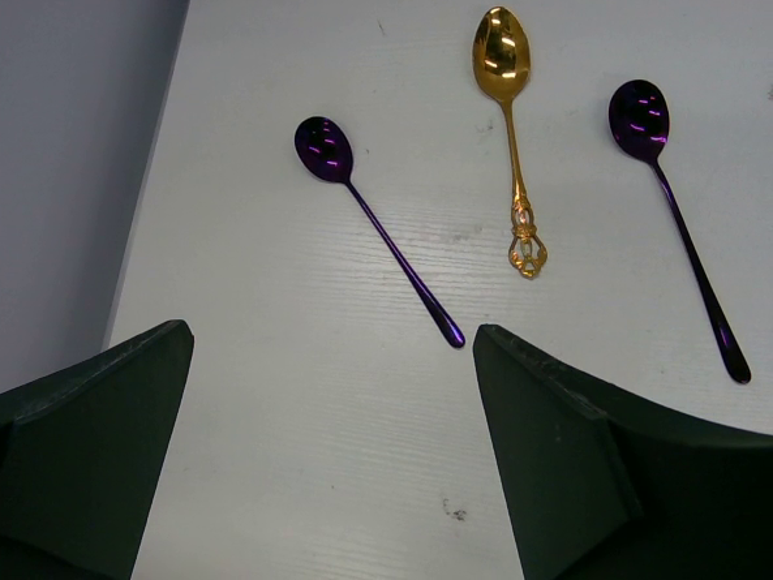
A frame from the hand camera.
<question>Horizontally in the camera view, the space between the gold spoon @ (x=502, y=46) and the dark purple spoon @ (x=322, y=146) lies on which side of the dark purple spoon @ (x=322, y=146), right or left?
A: right B: left</question>
<answer>A</answer>
<question>If a tape measure were stretched from the dark purple spoon @ (x=322, y=146) to the gold spoon @ (x=502, y=46), which way would it unroll in the image, left or right?
A: left B: right</question>
<answer>B</answer>
